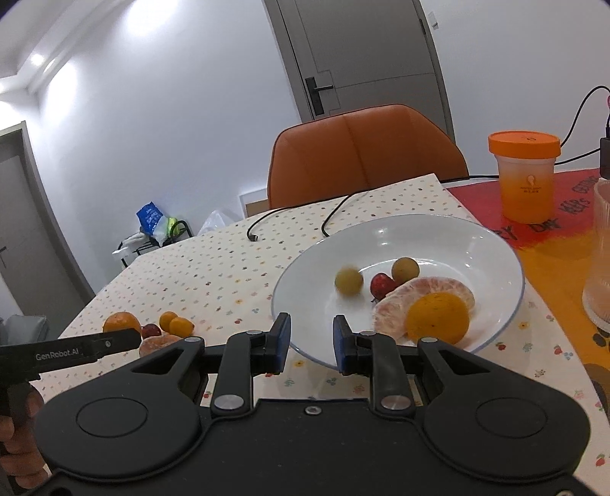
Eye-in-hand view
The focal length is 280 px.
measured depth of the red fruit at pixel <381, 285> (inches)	9.1
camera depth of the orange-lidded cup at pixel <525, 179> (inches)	10.2
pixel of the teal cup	not in frame
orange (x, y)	<437, 318>
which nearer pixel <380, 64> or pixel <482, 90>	pixel <482, 90>
